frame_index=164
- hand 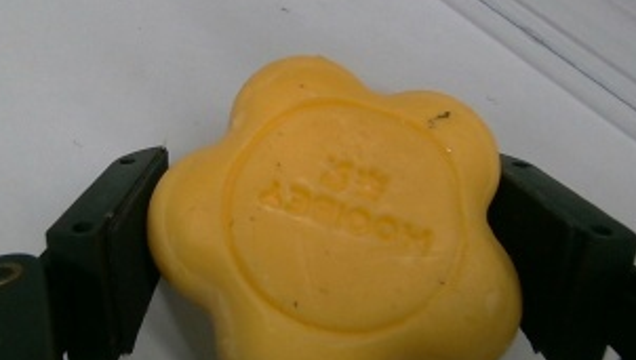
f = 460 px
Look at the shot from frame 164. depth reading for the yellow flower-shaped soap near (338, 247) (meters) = 0.061
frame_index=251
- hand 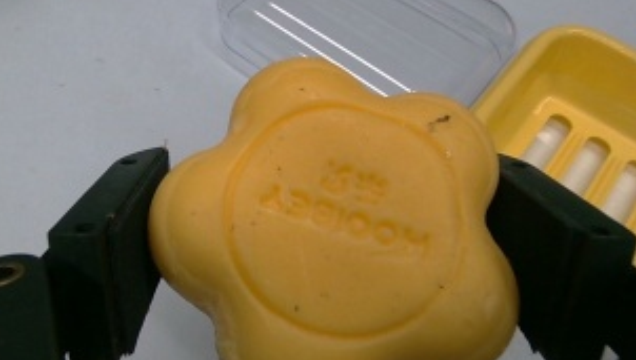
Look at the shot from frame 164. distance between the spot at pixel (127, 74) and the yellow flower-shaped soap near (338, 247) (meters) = 0.084
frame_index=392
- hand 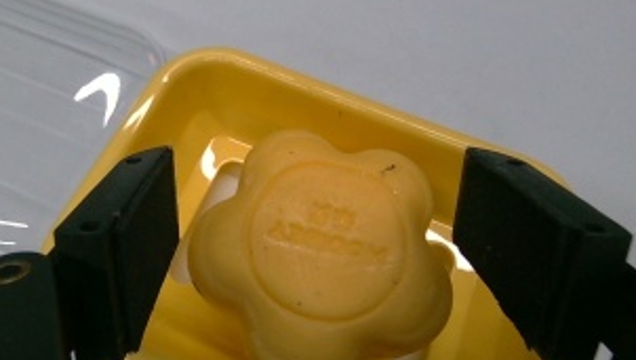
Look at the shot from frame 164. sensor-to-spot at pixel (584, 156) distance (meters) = 0.119
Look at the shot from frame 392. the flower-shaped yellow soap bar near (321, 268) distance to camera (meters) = 0.104
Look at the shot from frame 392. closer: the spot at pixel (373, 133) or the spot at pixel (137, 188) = spot at pixel (137, 188)
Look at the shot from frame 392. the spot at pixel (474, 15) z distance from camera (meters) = 0.198
